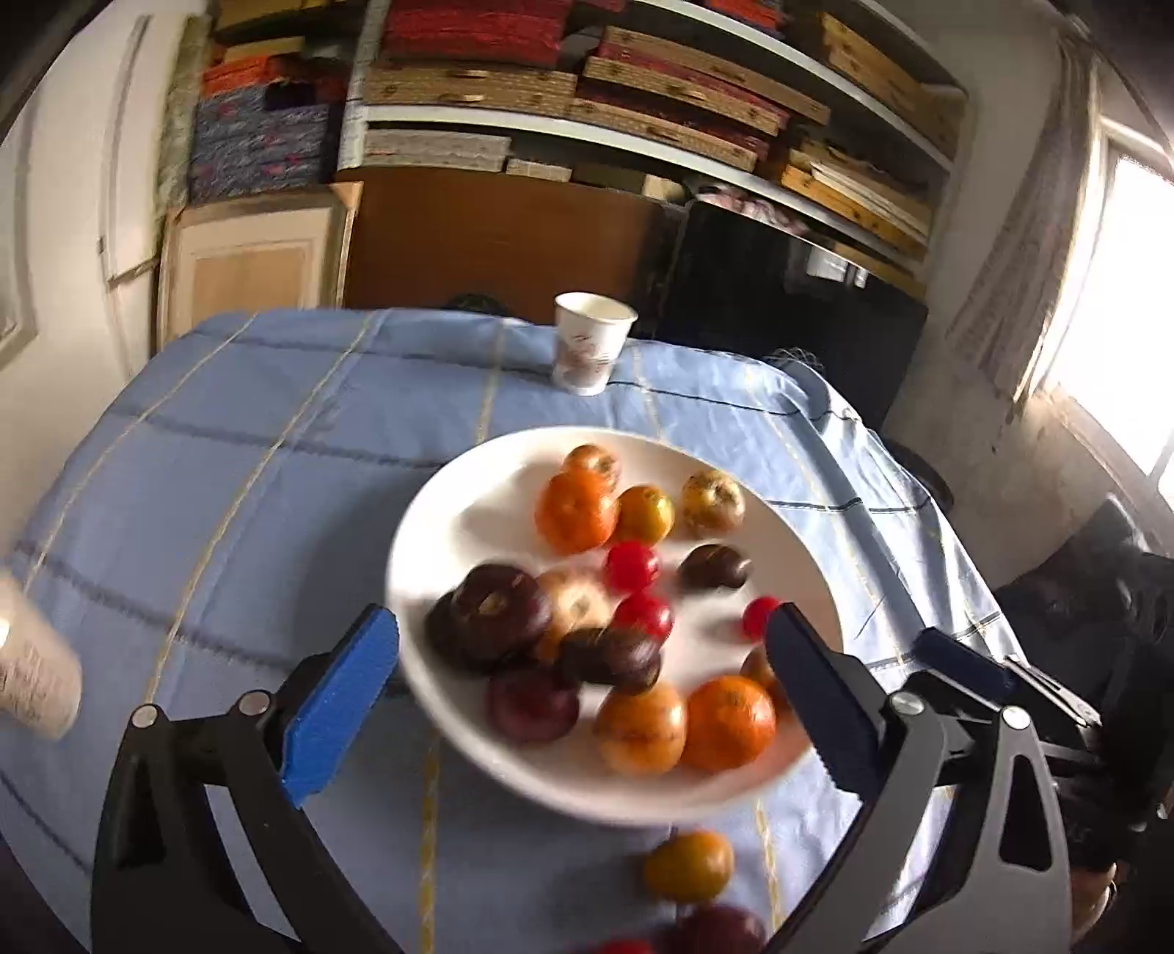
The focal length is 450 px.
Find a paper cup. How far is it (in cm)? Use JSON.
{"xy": [591, 342], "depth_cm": 39.1}
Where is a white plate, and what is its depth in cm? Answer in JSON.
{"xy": [456, 514], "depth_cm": 25.3}
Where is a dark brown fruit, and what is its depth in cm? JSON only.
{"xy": [712, 567], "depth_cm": 26.0}
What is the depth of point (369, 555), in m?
0.239
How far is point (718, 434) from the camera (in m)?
0.435
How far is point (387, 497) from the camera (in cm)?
27.5
